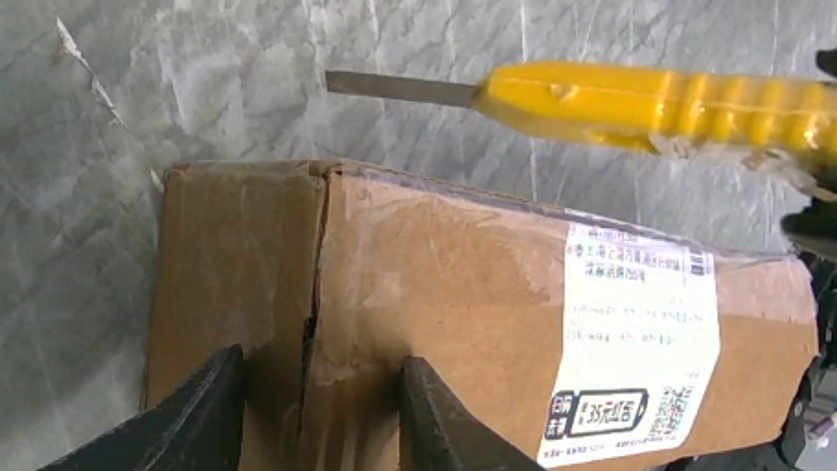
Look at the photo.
Operator: What is the remaining forward travel for the fingers to reach the white label @ <641, 335>? Tell me briefly.
Robot: About 3.4 cm along the axis.
Operator: how much to nudge the hand left or right for the white label @ <641, 335>
Tell me briefly.
Robot: Something like 8.5 cm right.
